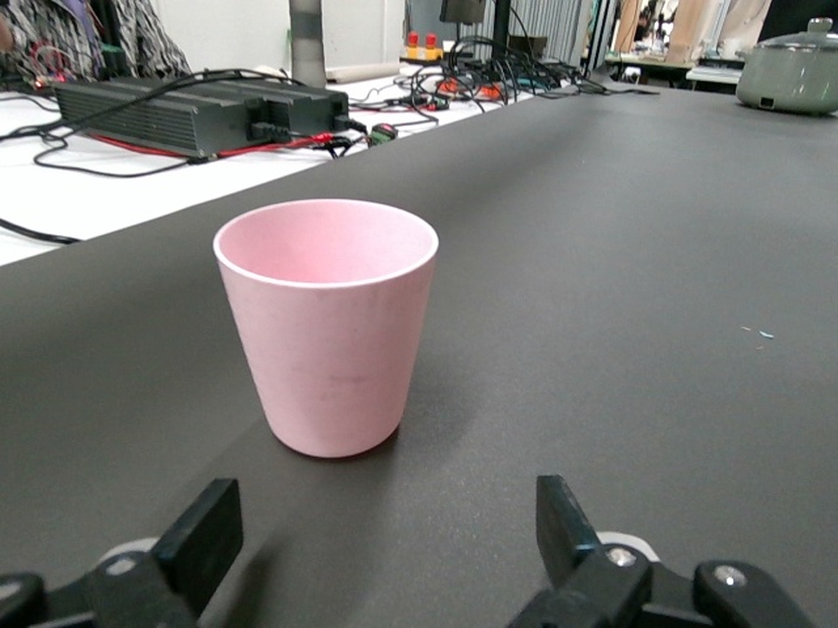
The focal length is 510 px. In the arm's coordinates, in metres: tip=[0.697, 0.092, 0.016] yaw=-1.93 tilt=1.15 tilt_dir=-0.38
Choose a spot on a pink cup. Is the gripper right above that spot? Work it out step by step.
Pink cup: at (347, 352)
Where the gripper would land: (391, 533)
Gap right in the picture ~ -0.015 m
Gap up in the picture ~ 0.023 m
Picture right, in the arm's axes = (cos(yaw), sin(yaw)) = (cos(-1.93), sin(-1.93)) = (-0.352, -0.936)
Picture up, in the arm's axes = (-sin(yaw), cos(yaw)) = (0.936, -0.352)
Move = gap right * picture right + gap up * picture up = -0.015 * (-0.352, -0.936) + 0.023 * (0.936, -0.352) = (0.027, 0.006) m
Goal = tip + move = (0.697, 0.092) + (0.027, 0.006) = (0.724, 0.098) m
Length of the move = sqrt(0.027**2 + 0.006**2) = 0.028 m
Lined up (within 0.02 m)? 0.028 >= 0.02, so no
